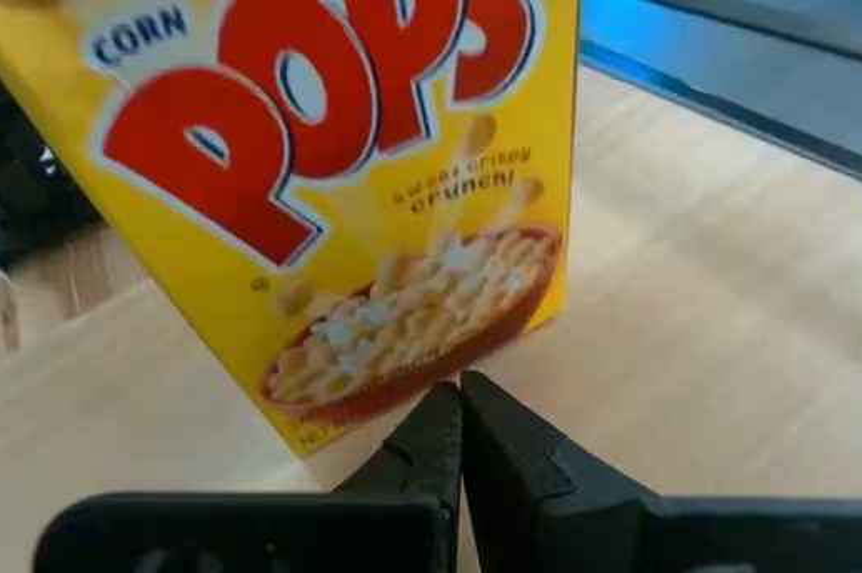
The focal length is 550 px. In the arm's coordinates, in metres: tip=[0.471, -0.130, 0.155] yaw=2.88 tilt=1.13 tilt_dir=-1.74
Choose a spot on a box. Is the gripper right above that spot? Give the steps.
Box: at (314, 144)
Where the gripper would land: (477, 481)
Gap right in the picture ≈ -0.015 m
Gap up in the picture ≈ 0.017 m
Picture right, in the arm's axes = (cos(yaw), sin(yaw)) = (cos(2.88), sin(2.88)) = (-0.966, 0.259)
Picture up, in the arm's axes = (-sin(yaw), cos(yaw)) = (-0.259, -0.966)
Move = gap right × picture right + gap up × picture up = -0.015 × (-0.966, 0.259) + 0.017 × (-0.259, -0.966) = (0.010, -0.020) m
Target = tip + move = (0.471, -0.130) + (0.010, -0.020) = (0.481, -0.150) m
Distance to move = √(0.010² + (-0.020)²) = 0.022 m
Lined up (within 0.02 m)? 0.022 ≥ 0.02, so no
